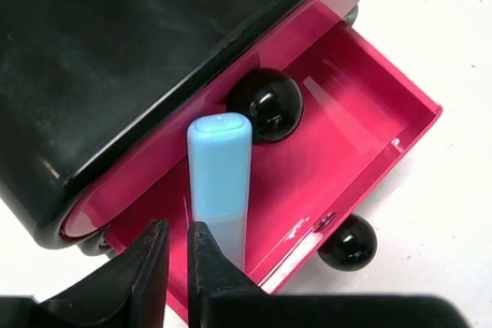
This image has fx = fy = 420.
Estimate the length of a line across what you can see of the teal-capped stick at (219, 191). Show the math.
True size ≈ 2.2 cm
Opposite edges: (191, 191), (248, 191)
Apparent size = 248 - 191 = 57 px
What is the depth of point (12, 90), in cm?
13.8
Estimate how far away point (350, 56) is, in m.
0.234
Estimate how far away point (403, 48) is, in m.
0.336
